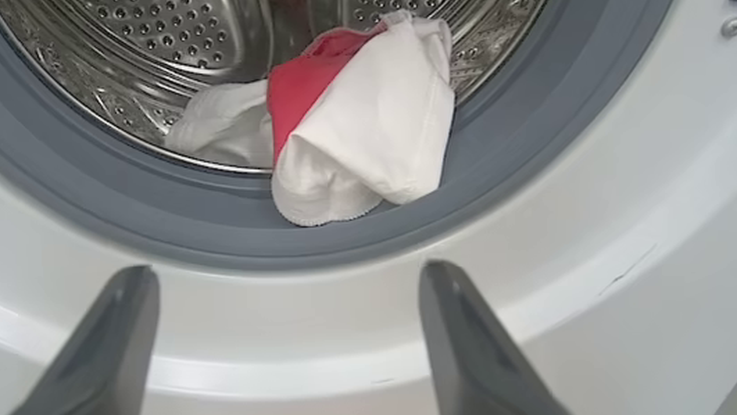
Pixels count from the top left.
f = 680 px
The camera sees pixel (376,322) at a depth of 39.8 cm.
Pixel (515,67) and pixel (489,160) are 5.5 cm apart.
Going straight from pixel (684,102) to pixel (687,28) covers 3.8 cm.
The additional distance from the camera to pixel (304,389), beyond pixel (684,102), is 6.4 cm.
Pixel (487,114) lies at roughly 36.0 cm from the camera.
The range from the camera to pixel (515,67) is 36.0 cm.
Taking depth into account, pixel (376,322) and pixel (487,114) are 13.4 cm apart.
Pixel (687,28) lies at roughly 31.4 cm from the camera.
